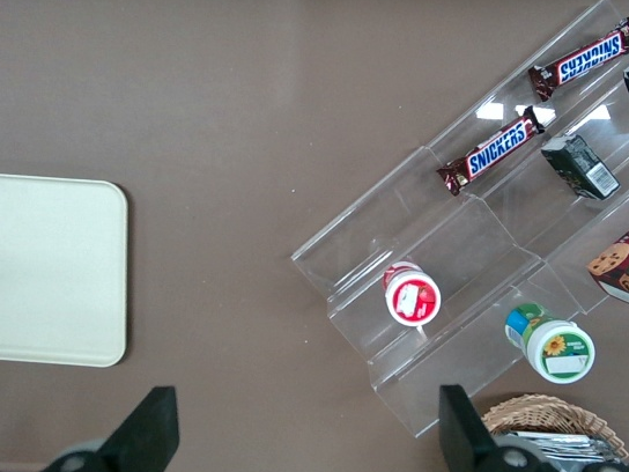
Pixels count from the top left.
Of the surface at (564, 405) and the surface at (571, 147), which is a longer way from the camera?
surface at (564, 405)
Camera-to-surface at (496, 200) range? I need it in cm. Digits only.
57.8
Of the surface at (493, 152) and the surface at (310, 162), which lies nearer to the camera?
surface at (493, 152)
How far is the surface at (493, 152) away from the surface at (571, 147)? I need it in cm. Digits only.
7.7
